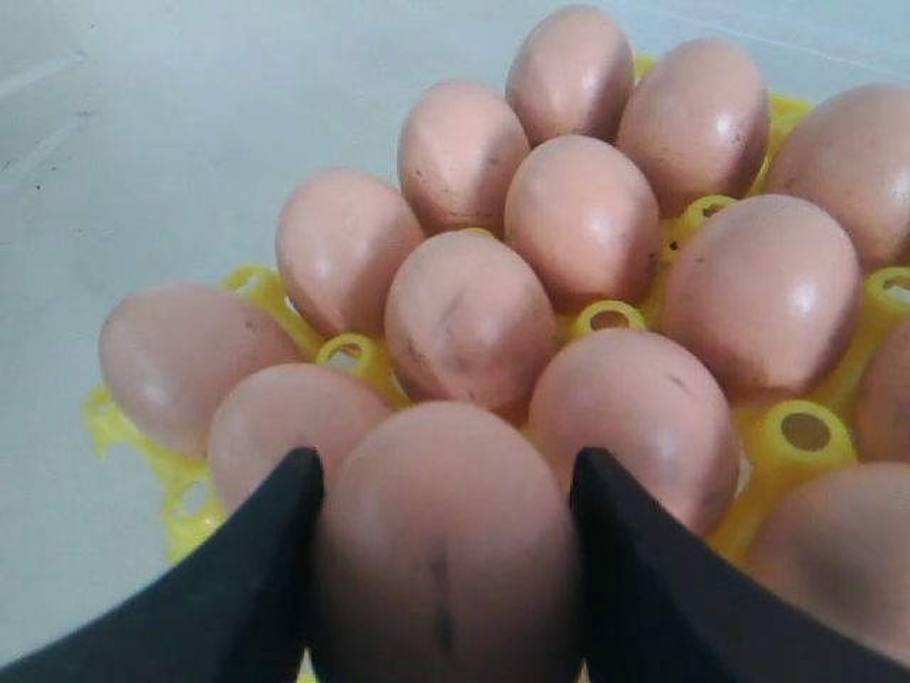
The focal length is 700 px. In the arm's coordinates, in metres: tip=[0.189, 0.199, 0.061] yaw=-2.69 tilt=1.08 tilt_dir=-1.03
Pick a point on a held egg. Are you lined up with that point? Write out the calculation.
Held egg: pixel (448, 571)
Spot straight below the gripper: (449, 499)
Gap right in the image ≈ 0.004 m
Gap up in the image ≈ -0.023 m
Image right, in the arm's axes = (cos(yaw), sin(yaw)) = (cos(-2.69), sin(-2.69)) = (-0.900, -0.436)
Image up, in the arm's axes = (-sin(yaw), cos(yaw)) = (0.436, -0.900)
Move = gap right × image right + gap up × image up = 0.004 × (-0.900, -0.436) + (-0.023) × (0.436, -0.900) = (-0.014, 0.019) m
Goal = tip + move = (0.189, 0.199) + (-0.014, 0.019) = (0.175, 0.218) m
Length of the move = √((-0.014)² + 0.019²) = 0.024 m
Lined up (within 0.02 m)? 0.024 ≥ 0.02, so no
